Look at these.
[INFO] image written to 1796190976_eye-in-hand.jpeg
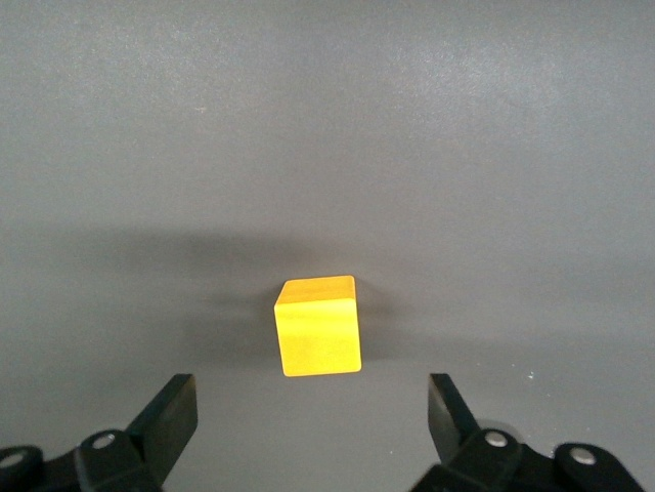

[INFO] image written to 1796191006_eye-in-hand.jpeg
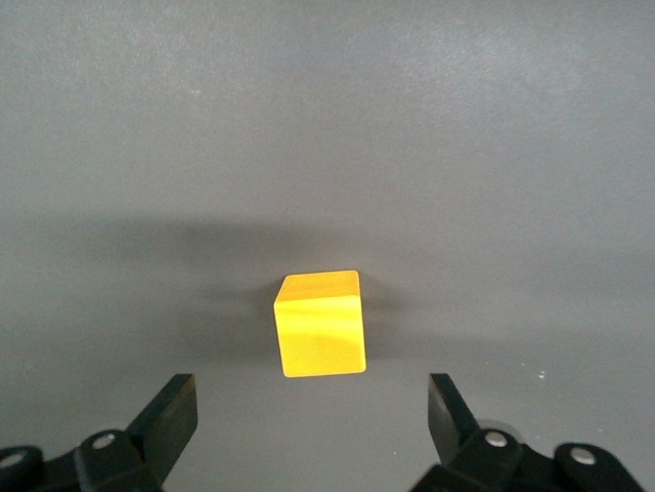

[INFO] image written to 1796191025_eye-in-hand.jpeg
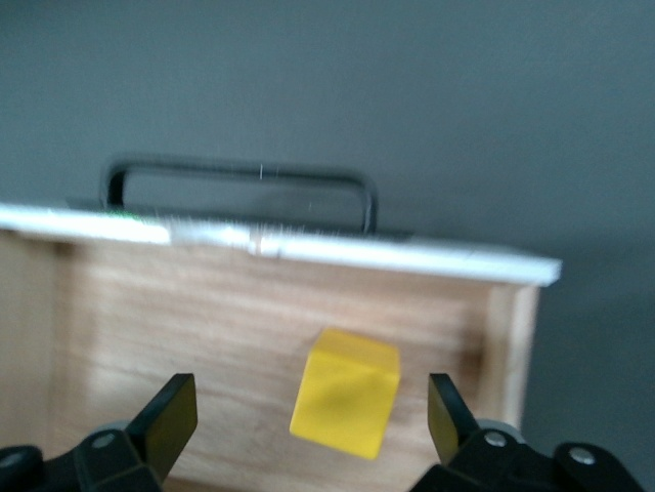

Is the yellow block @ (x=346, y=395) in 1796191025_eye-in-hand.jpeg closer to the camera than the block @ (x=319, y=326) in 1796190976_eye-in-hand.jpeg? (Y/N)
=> Y
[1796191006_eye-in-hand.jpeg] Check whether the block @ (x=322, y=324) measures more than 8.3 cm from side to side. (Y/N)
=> N
